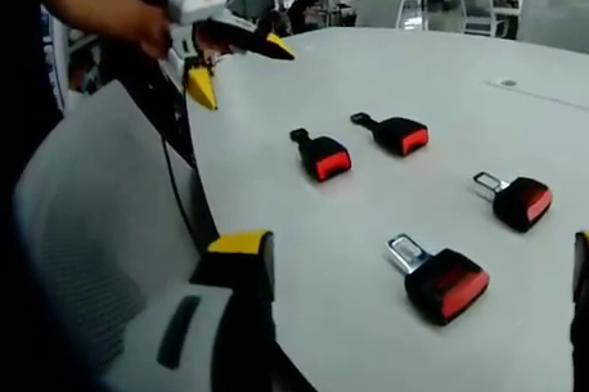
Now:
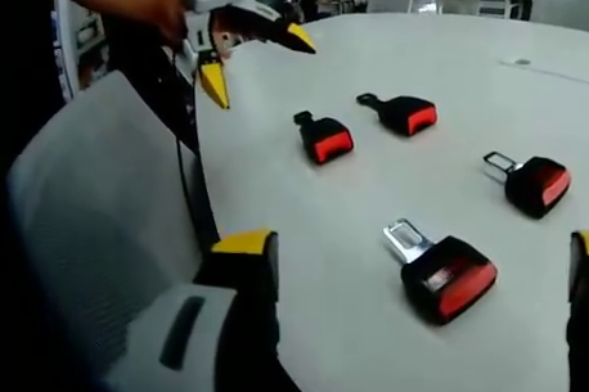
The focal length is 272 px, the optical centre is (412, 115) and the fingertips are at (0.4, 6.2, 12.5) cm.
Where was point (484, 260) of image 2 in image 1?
[477, 268]
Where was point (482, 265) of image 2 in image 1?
[476, 273]
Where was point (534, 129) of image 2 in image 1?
[520, 149]
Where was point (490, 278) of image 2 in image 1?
[483, 284]
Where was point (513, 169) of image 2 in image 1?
[500, 188]
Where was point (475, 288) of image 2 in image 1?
[470, 293]
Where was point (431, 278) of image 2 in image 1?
[431, 285]
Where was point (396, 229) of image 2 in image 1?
[397, 243]
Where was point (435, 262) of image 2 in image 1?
[434, 271]
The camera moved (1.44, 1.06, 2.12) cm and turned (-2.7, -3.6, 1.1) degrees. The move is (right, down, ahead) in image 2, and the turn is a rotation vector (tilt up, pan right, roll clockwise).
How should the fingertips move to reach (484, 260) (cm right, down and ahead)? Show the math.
Same point in image 1: (477, 268)
Lens distortion: too large to triangulate
Estimated depth ≈ 15.0 cm
Right of the camera ≈ 4.6 cm
Down from the camera ≈ 9.2 cm
Offset = (right, down, depth) - fingertips = (4.6, 9.2, 15.0) - (0.4, 6.2, 12.5) = (4.2, 3.0, 2.5) cm
Would closing now pinch that exact spot? no
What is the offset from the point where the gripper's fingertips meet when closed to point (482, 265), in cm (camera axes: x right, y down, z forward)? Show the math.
Same point in image 1: (476, 273)
Lens distortion: too large to triangulate
Estimated depth ≈ 14.7 cm
Right of the camera ≈ 4.4 cm
Down from the camera ≈ 9.4 cm
Offset = (right, down, depth) - fingertips = (4.4, 9.4, 14.7) - (0.4, 6.2, 12.5) = (4.0, 3.2, 2.2) cm
Would closing now pinch that exact spot? no
